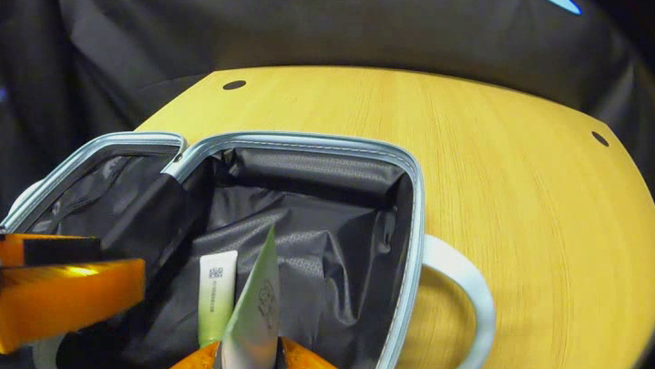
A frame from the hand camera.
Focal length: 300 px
The point at (114, 241) appears at a camera distance of 196 mm.
Seen from the camera, the point at (305, 356) lies at a depth of 112 mm.
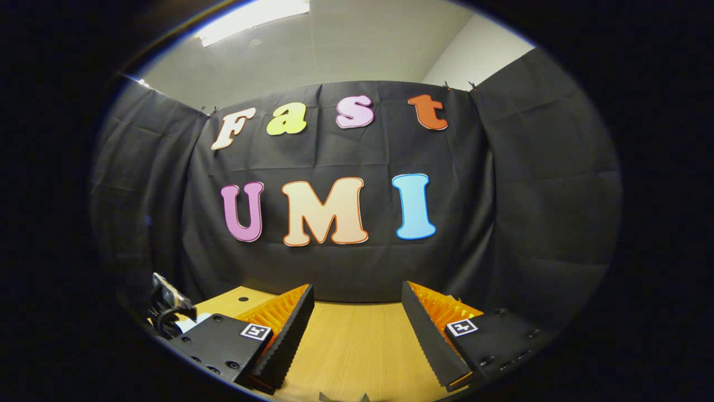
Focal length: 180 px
The point at (280, 157) appears at a camera distance of 748 mm.
Seen from the camera, the point at (456, 159) lies at a depth of 729 mm.
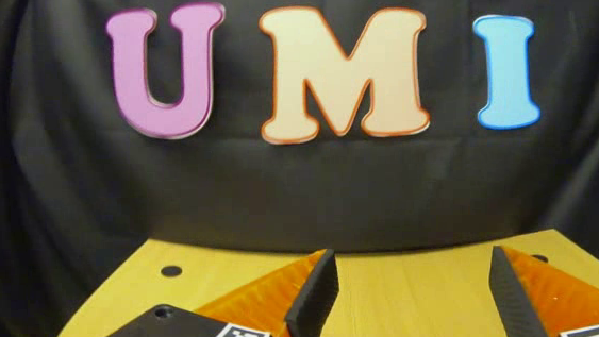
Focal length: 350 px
The point at (443, 198) appears at a camera distance of 675 mm.
Seen from the camera, the point at (301, 181) lies at a depth of 672 mm.
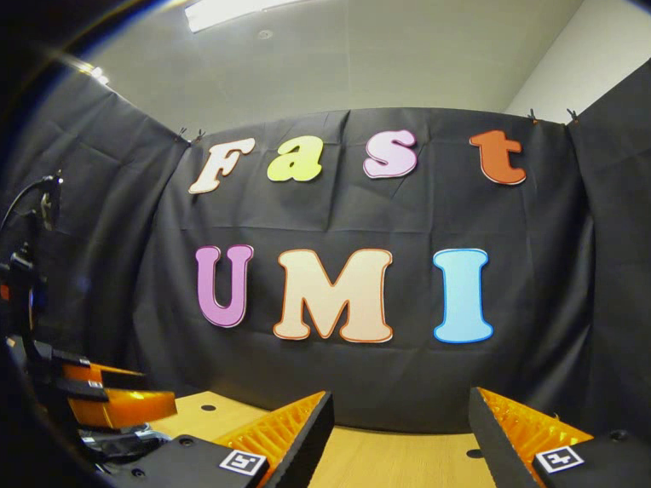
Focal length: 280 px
The point at (301, 100) appears at a camera distance of 2289 mm.
Seen from the camera, the point at (417, 295) lies at a depth of 716 mm.
